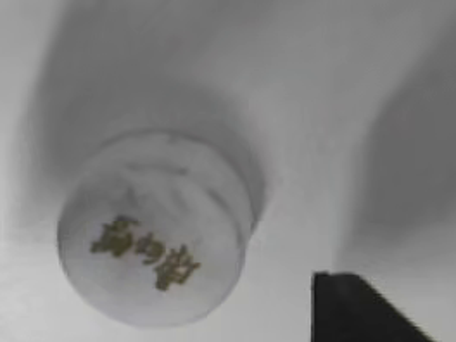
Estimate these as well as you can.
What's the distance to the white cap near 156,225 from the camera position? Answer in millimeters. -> 124
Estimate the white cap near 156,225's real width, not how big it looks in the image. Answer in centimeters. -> 2.8
